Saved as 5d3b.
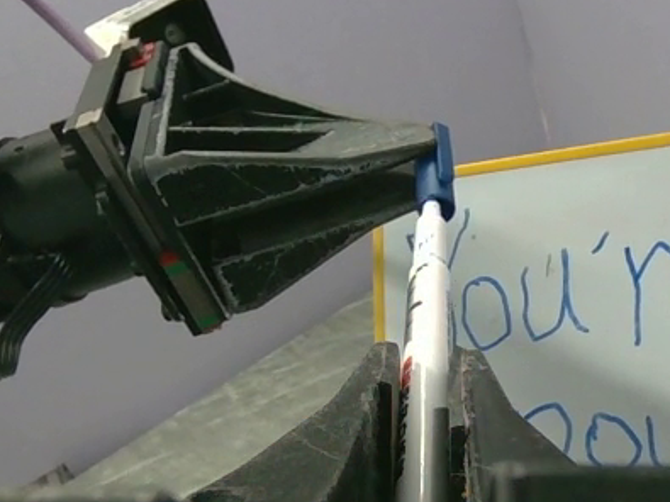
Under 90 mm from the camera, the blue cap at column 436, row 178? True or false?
false
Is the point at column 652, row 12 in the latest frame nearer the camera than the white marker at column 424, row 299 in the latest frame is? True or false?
false
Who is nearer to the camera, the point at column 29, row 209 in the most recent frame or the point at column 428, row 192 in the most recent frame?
point at column 428, row 192 in the most recent frame
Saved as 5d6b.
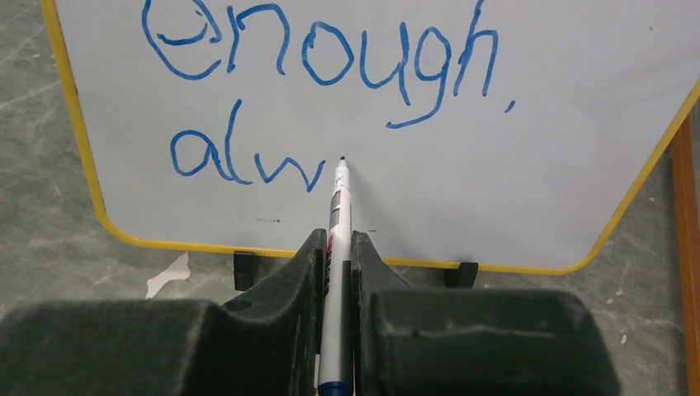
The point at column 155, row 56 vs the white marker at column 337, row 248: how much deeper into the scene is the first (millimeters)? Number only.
44
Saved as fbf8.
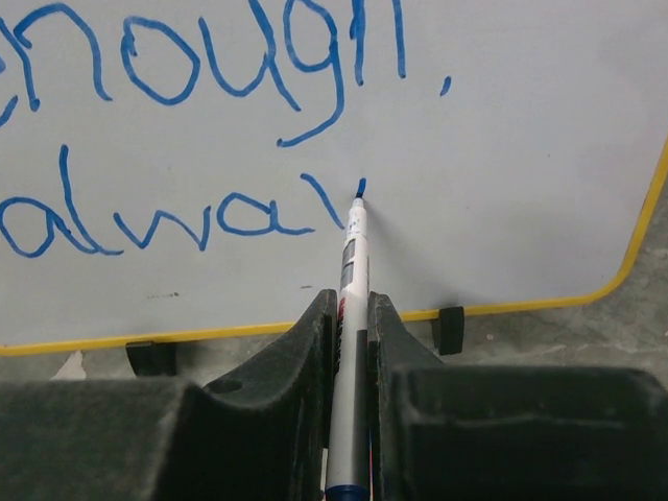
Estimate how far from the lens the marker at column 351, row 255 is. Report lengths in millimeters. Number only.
169
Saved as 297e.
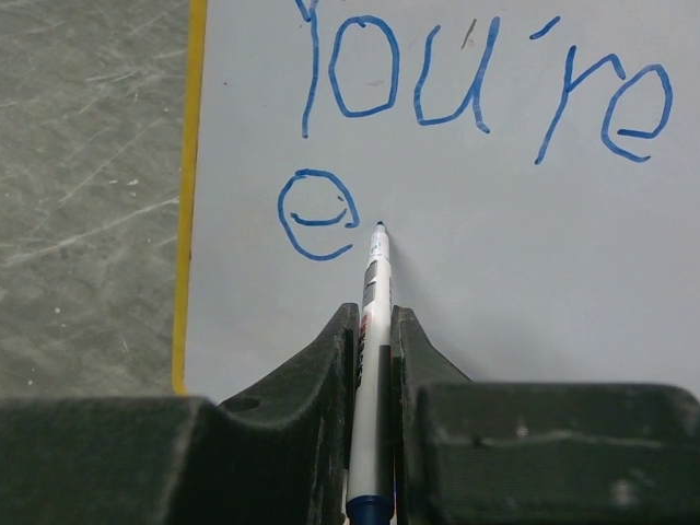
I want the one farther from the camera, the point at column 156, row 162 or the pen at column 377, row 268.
point at column 156, row 162
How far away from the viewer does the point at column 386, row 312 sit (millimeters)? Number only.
148
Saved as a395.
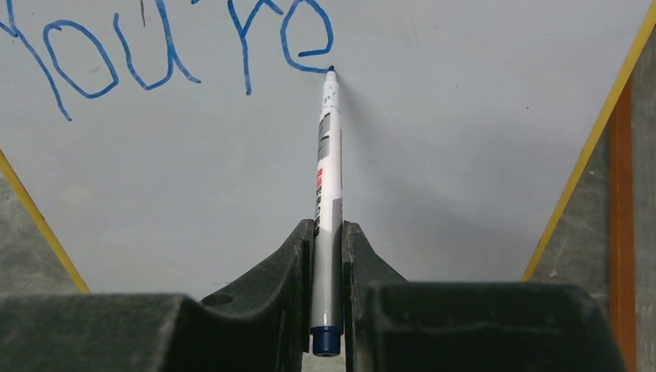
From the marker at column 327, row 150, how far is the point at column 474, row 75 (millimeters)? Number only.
89
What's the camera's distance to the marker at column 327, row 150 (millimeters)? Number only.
161
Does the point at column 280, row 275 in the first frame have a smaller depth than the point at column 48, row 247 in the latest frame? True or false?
true
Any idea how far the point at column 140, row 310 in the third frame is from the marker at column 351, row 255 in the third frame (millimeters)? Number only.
123
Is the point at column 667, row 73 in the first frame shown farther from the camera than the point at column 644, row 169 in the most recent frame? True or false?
true
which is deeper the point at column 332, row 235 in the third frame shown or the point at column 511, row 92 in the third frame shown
point at column 332, row 235 in the third frame shown
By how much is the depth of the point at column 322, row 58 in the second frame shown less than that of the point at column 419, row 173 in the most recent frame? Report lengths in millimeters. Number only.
42
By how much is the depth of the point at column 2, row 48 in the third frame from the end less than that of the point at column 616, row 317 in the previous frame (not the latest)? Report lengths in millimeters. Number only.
49
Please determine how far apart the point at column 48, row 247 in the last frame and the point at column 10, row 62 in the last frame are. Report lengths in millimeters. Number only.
214
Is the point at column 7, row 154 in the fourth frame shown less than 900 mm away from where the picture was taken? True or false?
true
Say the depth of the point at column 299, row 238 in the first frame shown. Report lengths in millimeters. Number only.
232
